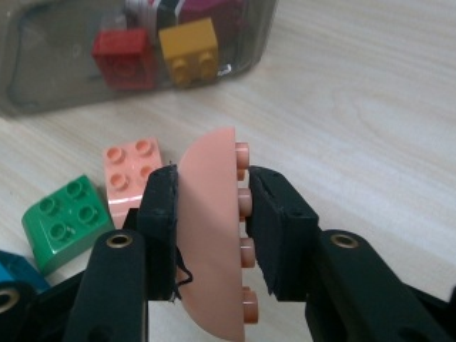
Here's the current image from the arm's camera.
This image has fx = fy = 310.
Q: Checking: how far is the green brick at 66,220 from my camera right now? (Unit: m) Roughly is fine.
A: 0.16 metres
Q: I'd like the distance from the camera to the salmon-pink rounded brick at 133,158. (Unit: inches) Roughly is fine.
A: 7 inches
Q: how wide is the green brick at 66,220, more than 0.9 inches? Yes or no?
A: yes
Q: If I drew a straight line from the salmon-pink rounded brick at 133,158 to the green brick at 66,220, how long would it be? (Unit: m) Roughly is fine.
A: 0.05 metres
